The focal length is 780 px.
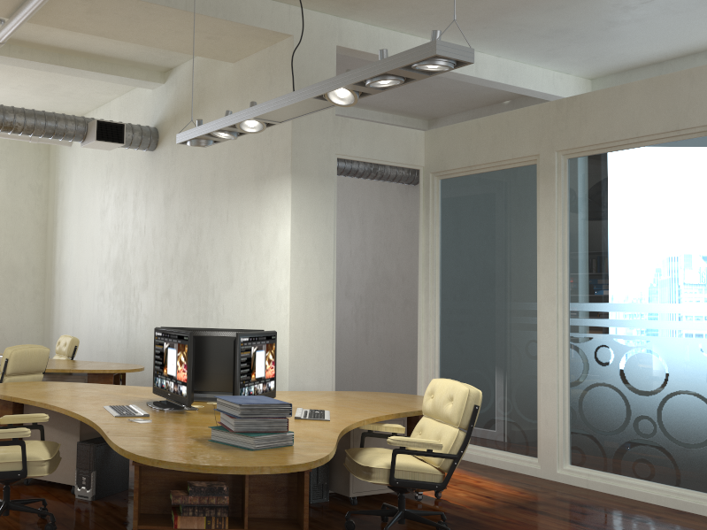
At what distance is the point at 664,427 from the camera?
7015 millimetres

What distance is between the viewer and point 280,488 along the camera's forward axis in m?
4.13

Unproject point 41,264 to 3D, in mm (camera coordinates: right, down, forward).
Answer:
(-5286, -9, 12744)

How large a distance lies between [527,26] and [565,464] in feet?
14.4

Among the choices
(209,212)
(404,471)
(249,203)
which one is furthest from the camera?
(209,212)

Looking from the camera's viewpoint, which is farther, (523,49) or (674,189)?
(523,49)

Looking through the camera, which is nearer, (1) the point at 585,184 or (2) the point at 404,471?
(2) the point at 404,471

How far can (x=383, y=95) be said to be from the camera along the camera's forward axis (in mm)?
11266

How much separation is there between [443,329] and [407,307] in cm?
434

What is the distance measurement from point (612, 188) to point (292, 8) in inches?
131

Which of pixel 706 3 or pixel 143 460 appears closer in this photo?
pixel 143 460

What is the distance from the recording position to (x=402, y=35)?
8.75 metres

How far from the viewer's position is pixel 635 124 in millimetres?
7213

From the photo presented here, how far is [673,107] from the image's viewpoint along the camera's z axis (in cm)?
699

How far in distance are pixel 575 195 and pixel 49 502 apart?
5.23 meters

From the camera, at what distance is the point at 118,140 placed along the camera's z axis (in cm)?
918

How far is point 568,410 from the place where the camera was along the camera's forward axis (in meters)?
7.61

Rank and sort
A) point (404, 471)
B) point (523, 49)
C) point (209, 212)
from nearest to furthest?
point (404, 471), point (209, 212), point (523, 49)

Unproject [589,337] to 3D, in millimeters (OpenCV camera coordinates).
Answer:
(1979, 626, 7512)

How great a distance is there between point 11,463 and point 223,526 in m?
1.55

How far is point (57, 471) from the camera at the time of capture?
5726 mm

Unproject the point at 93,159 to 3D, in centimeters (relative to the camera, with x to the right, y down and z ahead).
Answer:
(-388, -161, 1141)

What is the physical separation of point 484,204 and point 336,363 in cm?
647
